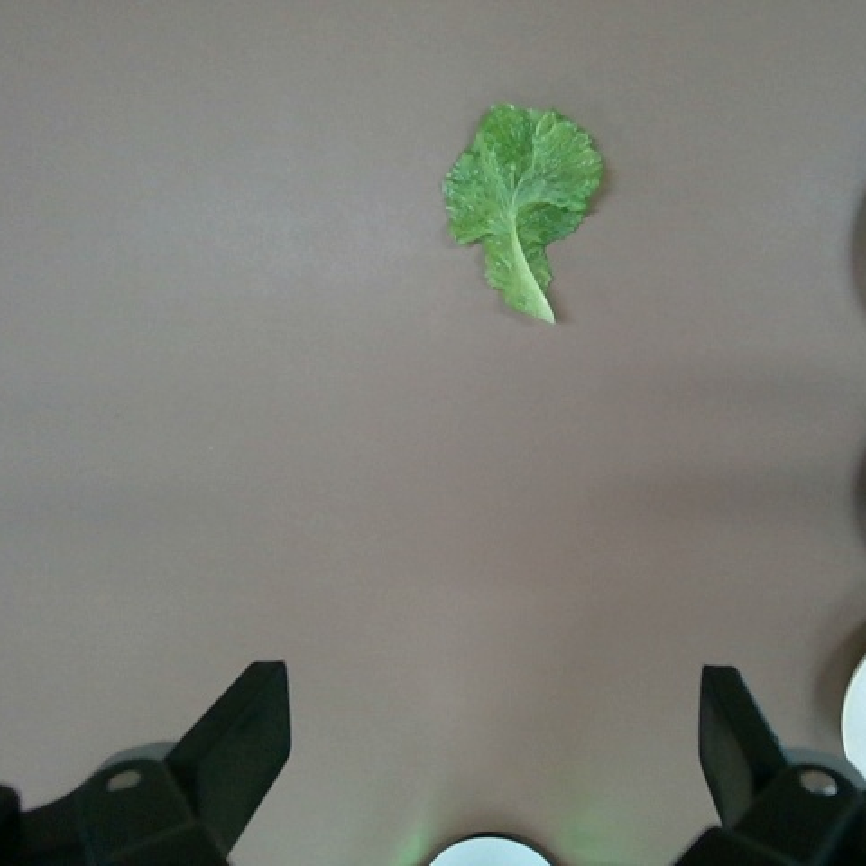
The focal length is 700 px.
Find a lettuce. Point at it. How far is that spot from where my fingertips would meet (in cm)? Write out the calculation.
Where the fingertips would meet: pixel (494, 705), depth ~ 16.4 cm
Lettuce: pixel (518, 190), depth ~ 55.6 cm
Forward = object depth - fingertip depth = 55.6 - 16.4 = 39.2 cm
Right of the fingertips ~ -0.5 cm
Down from the fingertips ~ -26.2 cm
Straight-line distance = sqrt(forward**2 + right**2 + down**2) = sqrt(39.2**2 + (-0.5)**2 + (-26.2)**2) = 47.2 cm
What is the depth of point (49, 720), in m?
0.685
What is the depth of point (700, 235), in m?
0.574
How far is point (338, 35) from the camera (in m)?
0.550
